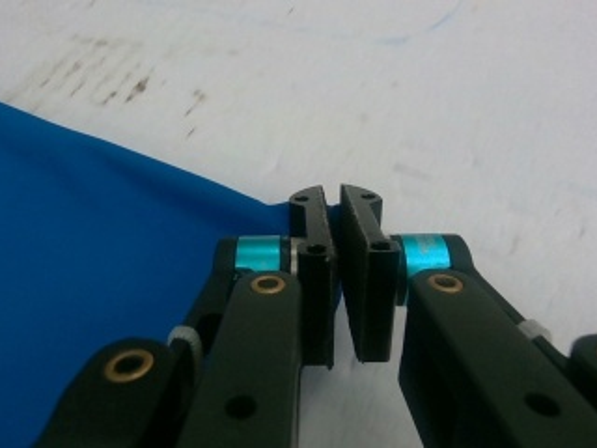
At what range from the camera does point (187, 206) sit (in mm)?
136

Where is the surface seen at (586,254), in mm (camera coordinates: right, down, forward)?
(84, 9, 120)

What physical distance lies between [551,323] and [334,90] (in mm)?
115

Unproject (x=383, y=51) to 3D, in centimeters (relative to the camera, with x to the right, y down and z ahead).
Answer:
(3.7, -7.6, 17.8)

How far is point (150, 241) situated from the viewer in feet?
0.427

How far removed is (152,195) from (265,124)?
0.175ft

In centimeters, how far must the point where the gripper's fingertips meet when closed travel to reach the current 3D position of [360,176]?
4.3

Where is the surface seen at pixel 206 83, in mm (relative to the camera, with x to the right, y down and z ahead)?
(-42, -64, 182)

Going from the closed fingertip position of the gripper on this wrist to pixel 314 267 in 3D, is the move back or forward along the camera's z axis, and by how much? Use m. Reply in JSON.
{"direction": "back", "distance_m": 0.029}

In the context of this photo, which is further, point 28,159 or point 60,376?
point 28,159

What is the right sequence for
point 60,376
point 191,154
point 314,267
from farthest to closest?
point 191,154 > point 60,376 > point 314,267

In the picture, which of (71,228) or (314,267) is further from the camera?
(71,228)

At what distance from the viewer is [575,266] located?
0.388 ft

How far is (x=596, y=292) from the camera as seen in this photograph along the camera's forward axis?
114mm

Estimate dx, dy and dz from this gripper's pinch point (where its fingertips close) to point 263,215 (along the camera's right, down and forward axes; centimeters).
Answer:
(-1.7, -0.9, 1.4)

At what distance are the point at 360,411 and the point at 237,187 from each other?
0.085 m

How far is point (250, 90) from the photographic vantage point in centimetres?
17.6

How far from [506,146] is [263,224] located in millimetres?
90

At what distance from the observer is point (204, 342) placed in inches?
2.79

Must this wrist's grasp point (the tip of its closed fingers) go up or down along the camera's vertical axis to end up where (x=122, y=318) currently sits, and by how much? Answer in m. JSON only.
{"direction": "down", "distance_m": 0.020}

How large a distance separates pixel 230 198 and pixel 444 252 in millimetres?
73

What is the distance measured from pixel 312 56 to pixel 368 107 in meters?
0.042

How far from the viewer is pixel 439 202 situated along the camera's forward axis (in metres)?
0.135

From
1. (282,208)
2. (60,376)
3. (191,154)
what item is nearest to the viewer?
(60,376)

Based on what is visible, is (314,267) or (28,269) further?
(28,269)

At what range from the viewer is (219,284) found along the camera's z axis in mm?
80

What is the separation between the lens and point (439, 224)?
131mm
